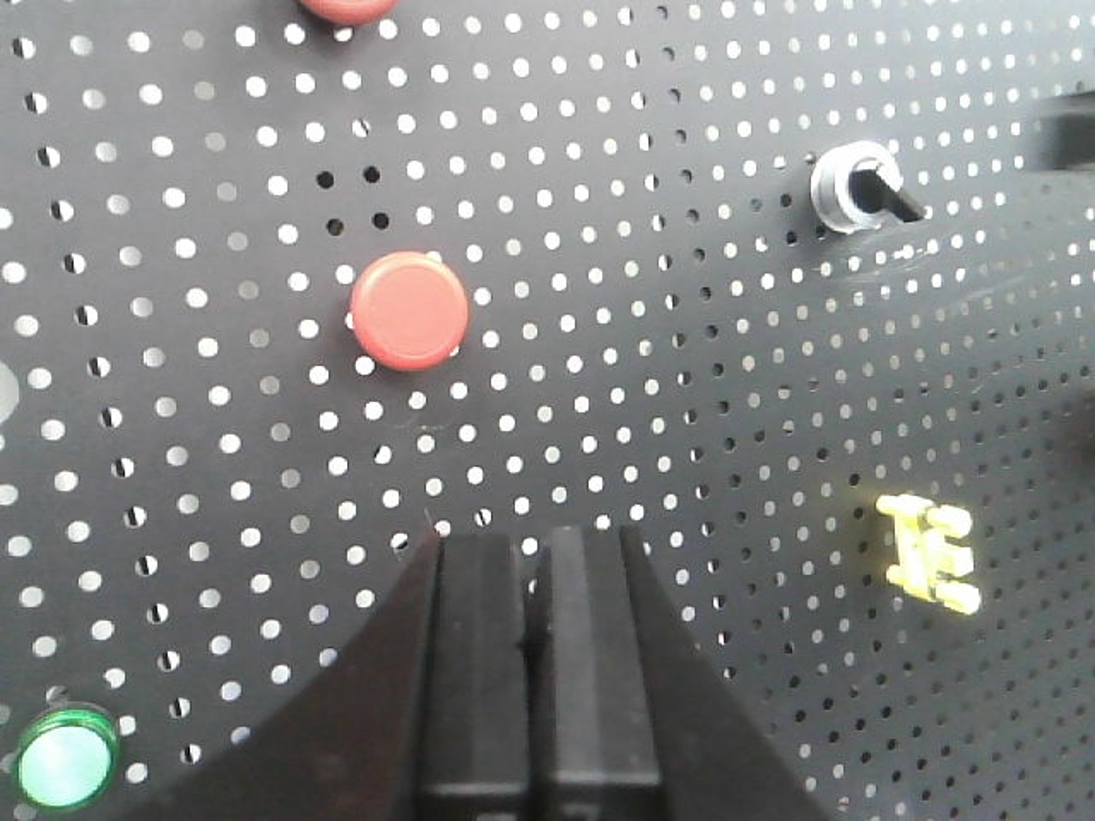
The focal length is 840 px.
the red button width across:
4 cm
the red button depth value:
28 cm
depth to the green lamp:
25 cm
